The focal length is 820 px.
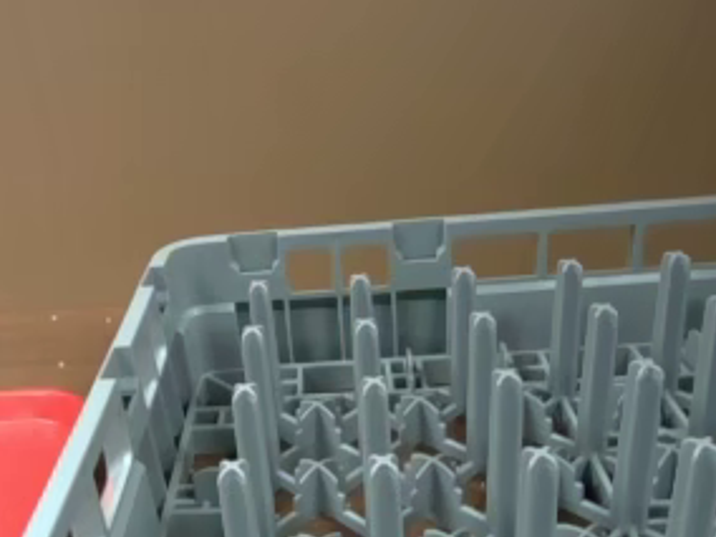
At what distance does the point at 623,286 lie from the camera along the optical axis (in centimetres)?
48.6

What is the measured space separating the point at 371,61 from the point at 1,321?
346 mm

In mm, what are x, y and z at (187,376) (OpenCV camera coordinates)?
(-99, 63, 463)

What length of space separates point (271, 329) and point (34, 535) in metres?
0.221

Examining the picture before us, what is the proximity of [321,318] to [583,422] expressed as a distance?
157mm

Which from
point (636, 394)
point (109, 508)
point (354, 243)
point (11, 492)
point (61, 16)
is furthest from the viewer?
point (61, 16)

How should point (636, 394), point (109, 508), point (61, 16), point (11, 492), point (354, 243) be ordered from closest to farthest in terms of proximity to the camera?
1. point (109, 508)
2. point (636, 394)
3. point (11, 492)
4. point (354, 243)
5. point (61, 16)

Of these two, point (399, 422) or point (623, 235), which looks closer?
point (399, 422)

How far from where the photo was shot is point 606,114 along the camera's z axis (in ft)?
1.981

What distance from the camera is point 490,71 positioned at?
58.9 cm

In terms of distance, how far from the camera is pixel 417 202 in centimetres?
62.1

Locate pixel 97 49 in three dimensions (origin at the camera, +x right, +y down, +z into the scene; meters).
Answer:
(-0.185, -0.155, 0.566)

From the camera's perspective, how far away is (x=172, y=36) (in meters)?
0.566

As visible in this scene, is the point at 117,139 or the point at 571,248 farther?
the point at 117,139

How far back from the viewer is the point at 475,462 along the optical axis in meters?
0.407

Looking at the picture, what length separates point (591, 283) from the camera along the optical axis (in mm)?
487

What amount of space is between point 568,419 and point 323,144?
0.271 m

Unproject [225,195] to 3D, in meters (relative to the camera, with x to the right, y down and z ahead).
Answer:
(-0.100, -0.055, 0.610)

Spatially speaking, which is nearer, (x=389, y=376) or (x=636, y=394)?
(x=636, y=394)

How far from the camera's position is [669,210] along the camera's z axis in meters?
0.474

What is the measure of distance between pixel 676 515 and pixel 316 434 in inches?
7.11

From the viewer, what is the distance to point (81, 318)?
61.5 centimetres

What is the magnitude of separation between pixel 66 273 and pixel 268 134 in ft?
0.641
